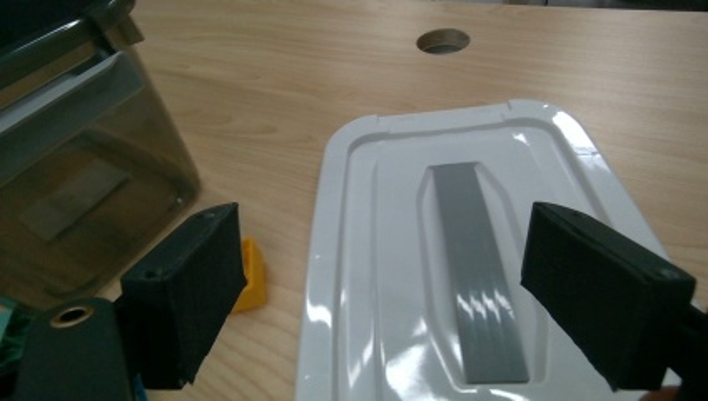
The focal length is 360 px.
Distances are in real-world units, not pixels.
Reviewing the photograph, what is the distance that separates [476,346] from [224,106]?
0.285 meters

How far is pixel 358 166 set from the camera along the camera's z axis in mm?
242

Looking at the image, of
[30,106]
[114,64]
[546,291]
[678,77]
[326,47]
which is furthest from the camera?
[326,47]

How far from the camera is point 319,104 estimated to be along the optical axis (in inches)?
12.09

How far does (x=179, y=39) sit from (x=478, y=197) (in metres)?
0.422

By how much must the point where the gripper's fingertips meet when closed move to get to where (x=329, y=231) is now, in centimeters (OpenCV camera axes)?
(-2.2, 1.1, 9.5)

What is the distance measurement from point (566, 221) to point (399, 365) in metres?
0.106

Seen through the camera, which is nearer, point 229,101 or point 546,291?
point 546,291

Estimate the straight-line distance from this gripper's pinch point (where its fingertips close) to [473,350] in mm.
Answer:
83

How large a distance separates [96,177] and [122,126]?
30mm

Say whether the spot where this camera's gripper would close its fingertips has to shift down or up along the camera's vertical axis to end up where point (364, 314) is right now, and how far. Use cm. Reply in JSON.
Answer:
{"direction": "down", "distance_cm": 4.9}

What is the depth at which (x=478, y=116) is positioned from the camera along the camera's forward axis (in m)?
0.252

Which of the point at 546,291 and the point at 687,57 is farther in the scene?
the point at 687,57

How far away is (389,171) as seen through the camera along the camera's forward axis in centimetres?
23.3

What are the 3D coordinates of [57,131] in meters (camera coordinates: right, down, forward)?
(-0.131, -0.031, 0.159)

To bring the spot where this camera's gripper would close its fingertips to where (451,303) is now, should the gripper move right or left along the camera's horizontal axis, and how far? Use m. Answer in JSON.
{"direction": "right", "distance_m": 0.038}

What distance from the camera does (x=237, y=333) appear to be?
187mm

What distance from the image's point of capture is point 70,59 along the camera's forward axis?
0.495 feet

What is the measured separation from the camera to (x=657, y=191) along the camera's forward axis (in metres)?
0.201

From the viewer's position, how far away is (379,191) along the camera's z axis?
0.222m

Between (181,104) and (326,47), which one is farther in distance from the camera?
(326,47)

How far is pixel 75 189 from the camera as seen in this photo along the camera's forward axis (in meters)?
0.178

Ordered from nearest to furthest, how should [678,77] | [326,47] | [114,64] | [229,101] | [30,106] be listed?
1. [30,106]
2. [114,64]
3. [678,77]
4. [229,101]
5. [326,47]

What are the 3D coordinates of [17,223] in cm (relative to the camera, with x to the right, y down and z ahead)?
(-15.2, 1.0, 16.3)

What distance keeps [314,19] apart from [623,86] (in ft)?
1.031

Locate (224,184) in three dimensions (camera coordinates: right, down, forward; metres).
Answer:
(-0.093, -0.011, 0.262)

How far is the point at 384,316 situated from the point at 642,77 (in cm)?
26.1
